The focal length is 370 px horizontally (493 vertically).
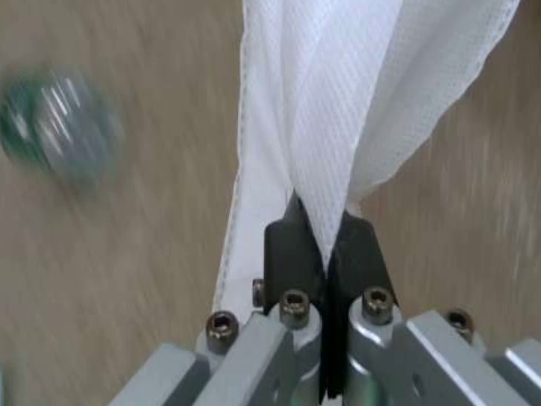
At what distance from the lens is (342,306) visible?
93mm

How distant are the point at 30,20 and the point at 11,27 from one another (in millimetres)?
26

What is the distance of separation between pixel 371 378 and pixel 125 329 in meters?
0.219

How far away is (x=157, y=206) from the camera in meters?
0.277

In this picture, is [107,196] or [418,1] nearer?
[418,1]

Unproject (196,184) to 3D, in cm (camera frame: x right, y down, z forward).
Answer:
(-5.4, -1.0, 27.0)

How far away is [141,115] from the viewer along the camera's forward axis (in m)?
0.305

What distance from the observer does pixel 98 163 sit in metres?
0.290

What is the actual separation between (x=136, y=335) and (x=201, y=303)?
53mm

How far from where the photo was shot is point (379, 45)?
10.3 cm

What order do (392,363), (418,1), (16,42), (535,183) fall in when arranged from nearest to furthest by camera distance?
1. (392,363)
2. (418,1)
3. (535,183)
4. (16,42)

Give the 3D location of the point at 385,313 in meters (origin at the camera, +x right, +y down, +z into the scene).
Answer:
(0.027, 0.019, 0.084)

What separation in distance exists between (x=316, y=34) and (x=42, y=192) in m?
0.301

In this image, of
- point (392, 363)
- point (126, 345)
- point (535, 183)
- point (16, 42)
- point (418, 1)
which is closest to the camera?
point (392, 363)

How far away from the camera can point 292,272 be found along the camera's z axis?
99mm

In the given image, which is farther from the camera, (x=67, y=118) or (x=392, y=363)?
(x=67, y=118)

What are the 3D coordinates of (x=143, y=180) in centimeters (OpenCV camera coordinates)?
(-9.9, -1.3, 28.7)

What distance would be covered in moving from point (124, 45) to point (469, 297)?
0.311 m

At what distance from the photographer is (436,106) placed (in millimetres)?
130

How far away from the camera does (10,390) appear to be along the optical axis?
28.2cm

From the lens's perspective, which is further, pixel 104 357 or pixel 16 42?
pixel 16 42

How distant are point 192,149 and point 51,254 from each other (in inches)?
5.42

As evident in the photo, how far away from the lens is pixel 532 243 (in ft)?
0.625
